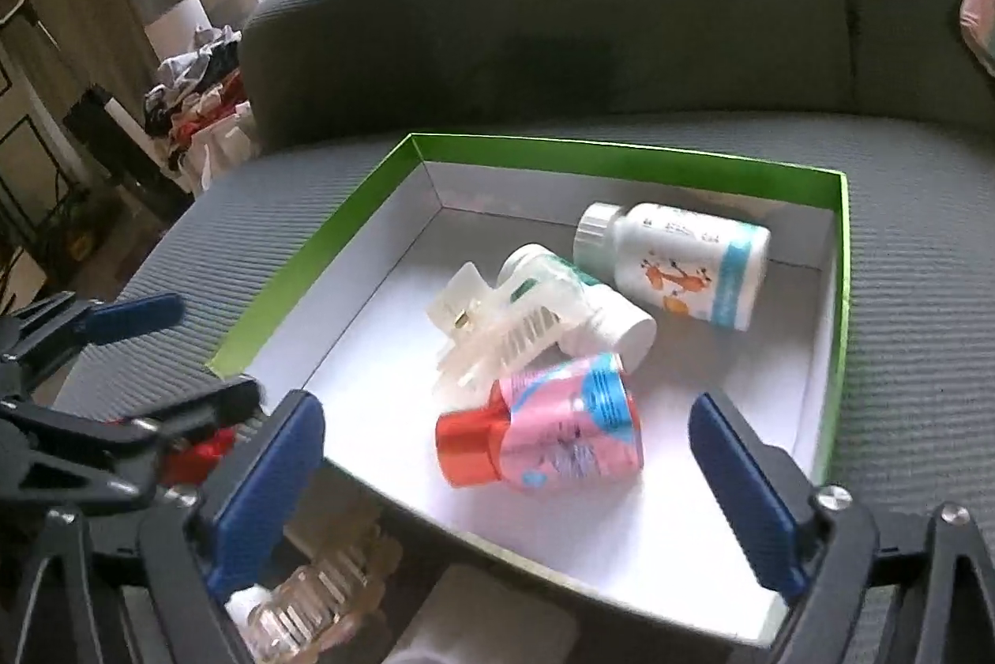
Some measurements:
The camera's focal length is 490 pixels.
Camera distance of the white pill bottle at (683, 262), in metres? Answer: Approximately 0.213 metres
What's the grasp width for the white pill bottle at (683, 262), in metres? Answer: Approximately 0.048 metres
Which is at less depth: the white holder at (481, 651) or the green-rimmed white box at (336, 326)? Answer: The white holder
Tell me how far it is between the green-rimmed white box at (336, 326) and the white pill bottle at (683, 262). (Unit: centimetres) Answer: Approximately 21.3 centimetres
